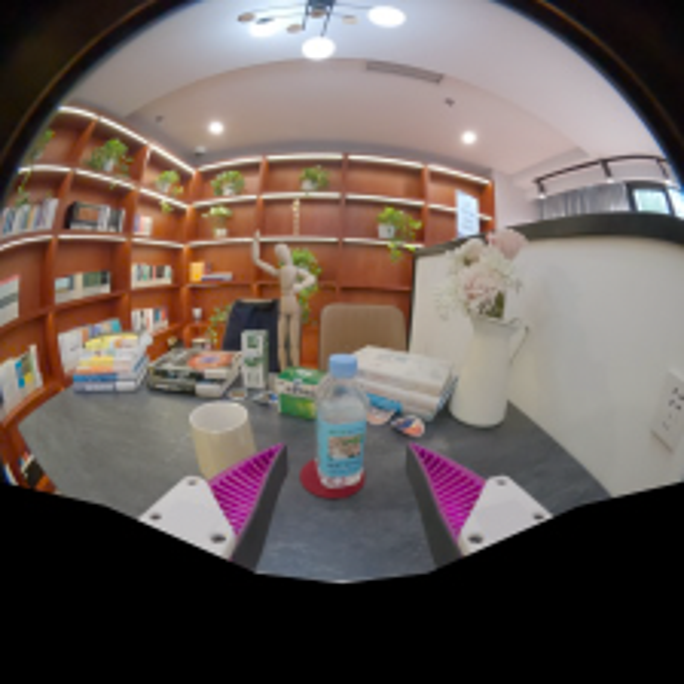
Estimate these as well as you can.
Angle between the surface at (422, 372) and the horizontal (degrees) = 2°
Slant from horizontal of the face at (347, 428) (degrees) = 88°
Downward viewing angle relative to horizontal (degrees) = 15°
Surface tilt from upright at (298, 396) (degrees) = 2°
